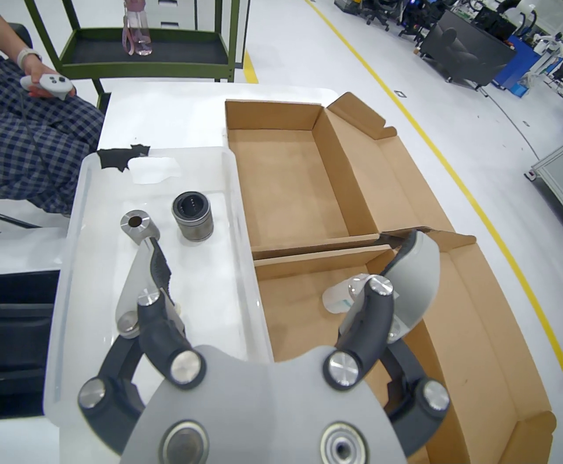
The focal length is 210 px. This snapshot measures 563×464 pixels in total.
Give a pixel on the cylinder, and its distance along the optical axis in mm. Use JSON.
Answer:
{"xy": [137, 225], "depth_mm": 298}

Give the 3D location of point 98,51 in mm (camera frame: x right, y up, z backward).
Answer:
(-726, 726, -811)

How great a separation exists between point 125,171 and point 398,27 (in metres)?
5.163

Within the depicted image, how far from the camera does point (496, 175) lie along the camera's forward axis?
1.791m

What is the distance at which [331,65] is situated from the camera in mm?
2062

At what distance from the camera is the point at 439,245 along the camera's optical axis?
0.359 meters

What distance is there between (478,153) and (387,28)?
9.308ft

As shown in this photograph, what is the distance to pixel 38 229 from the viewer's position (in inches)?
21.06

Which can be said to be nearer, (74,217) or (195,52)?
(74,217)

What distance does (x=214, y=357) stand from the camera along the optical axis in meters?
0.060

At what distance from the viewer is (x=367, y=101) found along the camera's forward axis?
184.2cm

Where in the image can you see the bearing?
(191, 215)

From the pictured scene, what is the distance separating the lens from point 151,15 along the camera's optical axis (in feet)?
4.265

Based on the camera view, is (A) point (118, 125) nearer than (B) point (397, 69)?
Yes

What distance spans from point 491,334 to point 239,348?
0.454 metres

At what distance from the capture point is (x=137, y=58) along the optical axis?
32.64 inches

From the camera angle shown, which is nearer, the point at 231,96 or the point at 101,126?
the point at 231,96

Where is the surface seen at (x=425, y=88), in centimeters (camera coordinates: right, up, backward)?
(182.7, 161.0, -233.2)

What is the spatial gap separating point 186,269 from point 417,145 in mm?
2046

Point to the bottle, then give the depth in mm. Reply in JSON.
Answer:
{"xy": [341, 299], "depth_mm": 265}
